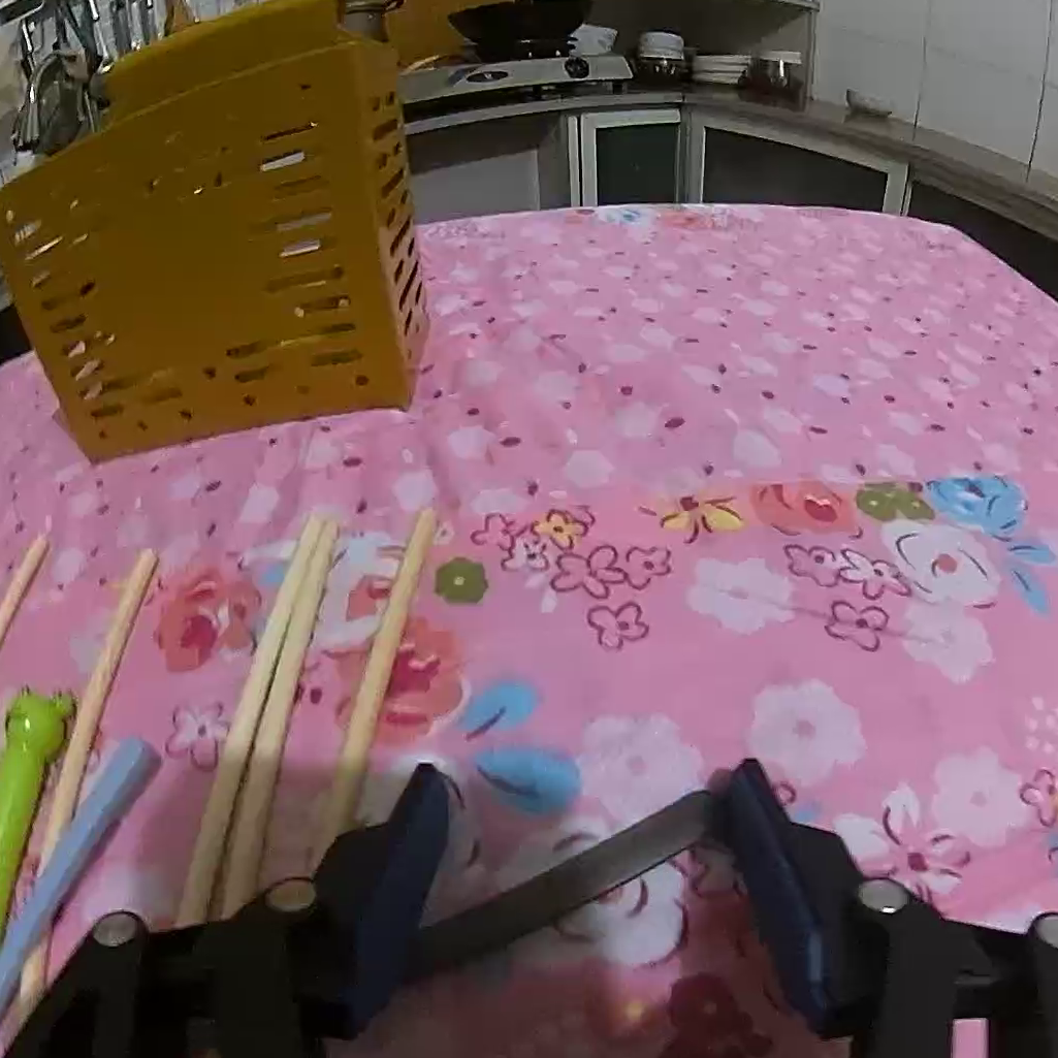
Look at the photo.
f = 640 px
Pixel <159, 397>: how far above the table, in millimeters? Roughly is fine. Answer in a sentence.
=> Pixel <159, 397> is 20 mm above the table.
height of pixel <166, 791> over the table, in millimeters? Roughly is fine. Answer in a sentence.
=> Relative to the table, the height of pixel <166, 791> is 0 mm.
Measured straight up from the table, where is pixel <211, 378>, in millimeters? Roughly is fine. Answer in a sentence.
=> Relative to the table, the height of pixel <211, 378> is 22 mm.
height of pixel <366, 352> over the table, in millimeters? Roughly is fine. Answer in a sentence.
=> Relative to the table, the height of pixel <366, 352> is 20 mm.
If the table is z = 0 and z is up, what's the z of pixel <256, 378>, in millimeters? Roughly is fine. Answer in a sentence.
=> Measured up from the table, pixel <256, 378> is at 18 mm.
